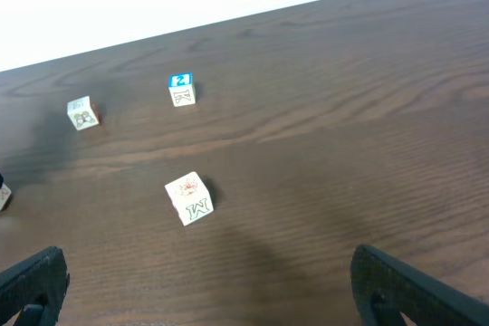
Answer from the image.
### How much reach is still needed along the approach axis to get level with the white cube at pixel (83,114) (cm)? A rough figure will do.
29

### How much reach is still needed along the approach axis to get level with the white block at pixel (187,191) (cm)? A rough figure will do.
15

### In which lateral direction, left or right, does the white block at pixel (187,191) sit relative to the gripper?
left

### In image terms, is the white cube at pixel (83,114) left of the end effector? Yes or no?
Yes.

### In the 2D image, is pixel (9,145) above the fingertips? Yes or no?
Yes.

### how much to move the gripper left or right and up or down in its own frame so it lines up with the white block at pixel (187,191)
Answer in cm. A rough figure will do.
left: 2 / down: 6

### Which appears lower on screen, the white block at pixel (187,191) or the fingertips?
The fingertips.

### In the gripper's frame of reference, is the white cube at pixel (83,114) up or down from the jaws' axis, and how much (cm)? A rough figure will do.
down: 3

